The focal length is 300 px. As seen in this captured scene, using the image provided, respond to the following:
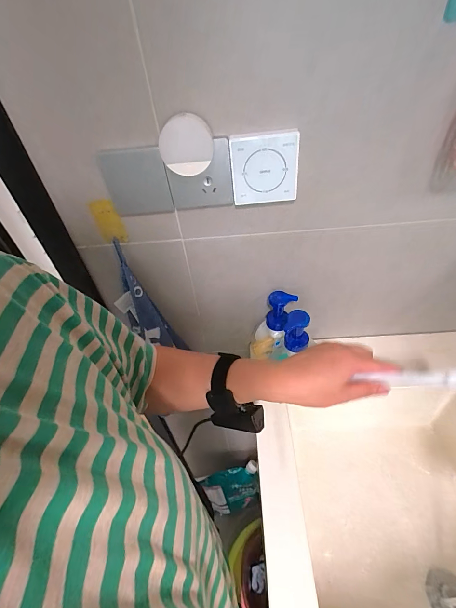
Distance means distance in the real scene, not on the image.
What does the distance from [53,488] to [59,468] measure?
1.1cm

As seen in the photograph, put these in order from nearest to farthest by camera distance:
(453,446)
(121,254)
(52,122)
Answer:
(52,122)
(121,254)
(453,446)

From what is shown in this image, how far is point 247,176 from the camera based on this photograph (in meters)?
0.40

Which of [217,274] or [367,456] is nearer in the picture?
[217,274]

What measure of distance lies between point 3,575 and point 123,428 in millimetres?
108

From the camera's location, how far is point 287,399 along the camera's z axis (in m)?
0.35

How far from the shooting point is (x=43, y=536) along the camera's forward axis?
160 mm

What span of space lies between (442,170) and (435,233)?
0.364ft

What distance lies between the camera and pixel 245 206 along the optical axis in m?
0.44

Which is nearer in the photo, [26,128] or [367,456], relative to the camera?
[26,128]

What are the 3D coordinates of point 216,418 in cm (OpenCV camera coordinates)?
(-1.6, 15.9, 42.0)

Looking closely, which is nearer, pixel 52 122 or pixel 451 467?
pixel 52 122

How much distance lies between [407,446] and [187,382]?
20.48 inches

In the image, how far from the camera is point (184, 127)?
13.79 inches

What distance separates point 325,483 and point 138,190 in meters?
0.62

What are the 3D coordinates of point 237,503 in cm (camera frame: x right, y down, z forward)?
(3.8, 76.7, 116.1)

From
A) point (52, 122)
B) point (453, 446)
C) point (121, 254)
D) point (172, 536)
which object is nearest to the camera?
point (172, 536)

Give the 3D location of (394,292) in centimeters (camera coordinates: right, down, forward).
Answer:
(31.9, -2.2, 57.7)

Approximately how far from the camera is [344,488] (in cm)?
58.0

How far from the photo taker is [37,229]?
0.46 m

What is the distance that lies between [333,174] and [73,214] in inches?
15.34

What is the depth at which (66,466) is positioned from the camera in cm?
18.6

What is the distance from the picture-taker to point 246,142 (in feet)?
1.24
